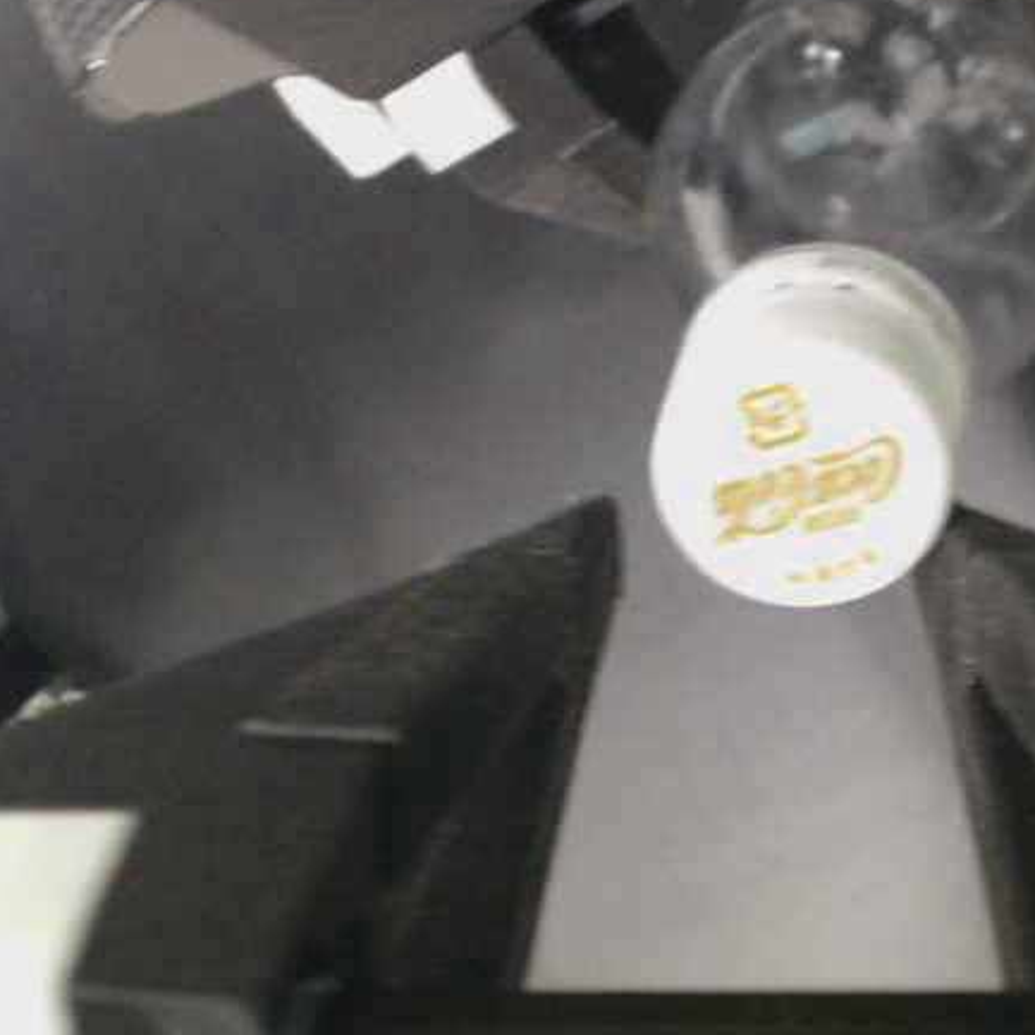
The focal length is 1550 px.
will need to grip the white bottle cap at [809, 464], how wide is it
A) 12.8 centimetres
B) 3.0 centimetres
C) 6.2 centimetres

B

